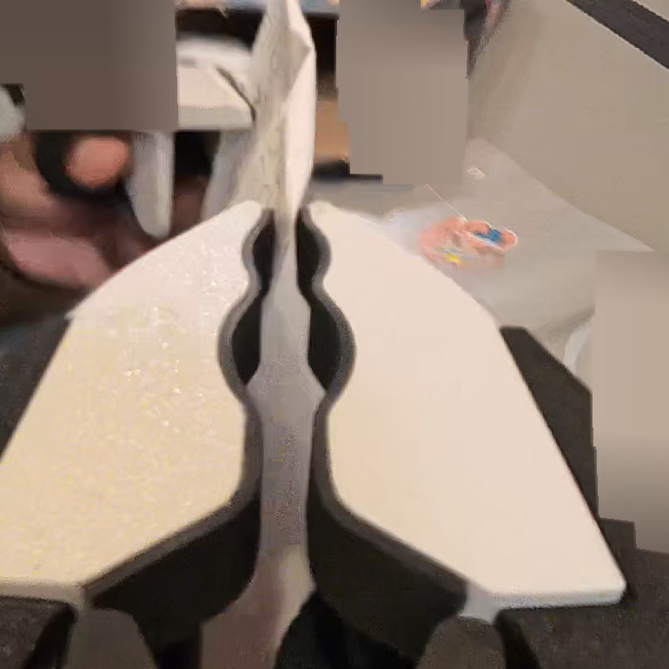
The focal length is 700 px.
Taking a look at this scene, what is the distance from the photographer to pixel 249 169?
0.184 m

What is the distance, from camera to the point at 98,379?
0.085m

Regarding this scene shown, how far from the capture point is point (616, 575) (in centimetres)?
7.1

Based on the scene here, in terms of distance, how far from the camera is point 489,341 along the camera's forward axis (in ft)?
0.318

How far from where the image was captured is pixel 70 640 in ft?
0.206

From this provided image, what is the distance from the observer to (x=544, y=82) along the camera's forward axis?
517 millimetres

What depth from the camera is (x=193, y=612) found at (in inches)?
3.04

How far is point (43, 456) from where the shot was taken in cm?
7.6

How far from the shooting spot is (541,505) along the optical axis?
0.251ft
